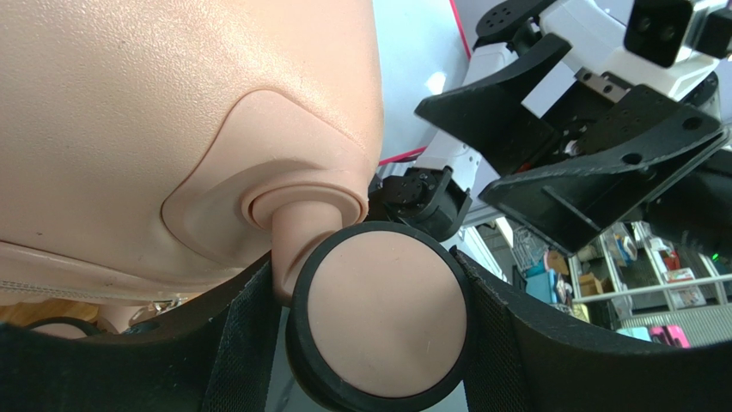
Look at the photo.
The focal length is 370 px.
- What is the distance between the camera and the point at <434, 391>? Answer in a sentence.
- In camera coordinates, the point at <434, 391> has a depth of 0.10 m.
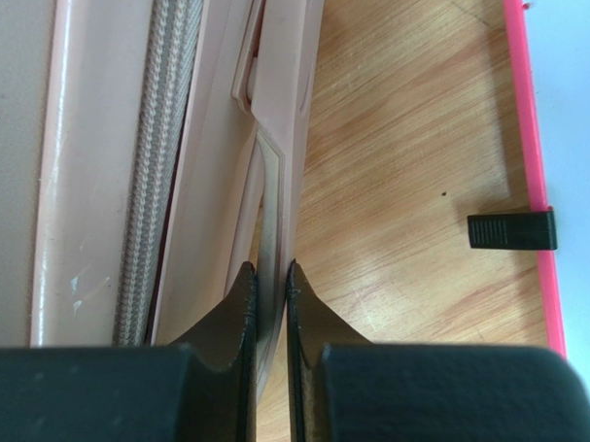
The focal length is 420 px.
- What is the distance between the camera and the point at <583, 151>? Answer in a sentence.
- In camera coordinates, the point at <583, 151> has a depth of 0.14 m.
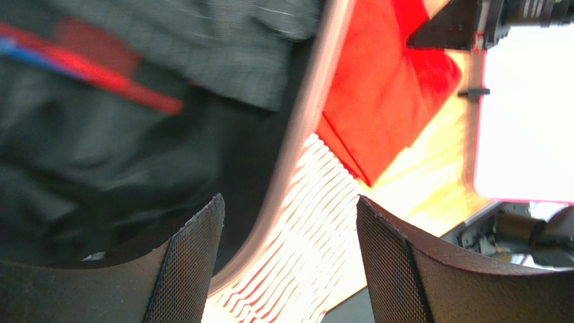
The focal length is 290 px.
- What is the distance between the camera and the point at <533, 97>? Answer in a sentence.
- In camera coordinates, the point at <533, 97> has a depth of 0.43 m.
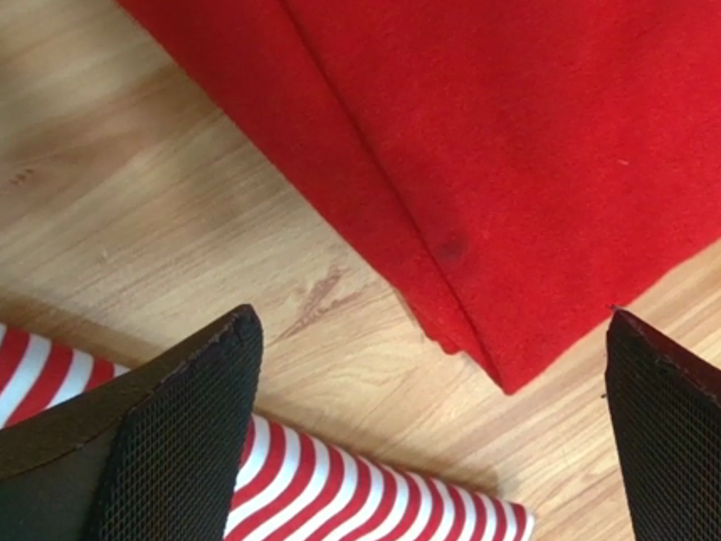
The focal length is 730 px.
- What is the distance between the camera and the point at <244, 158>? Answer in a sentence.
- In camera coordinates, the point at <244, 158> has a depth of 0.17 m.
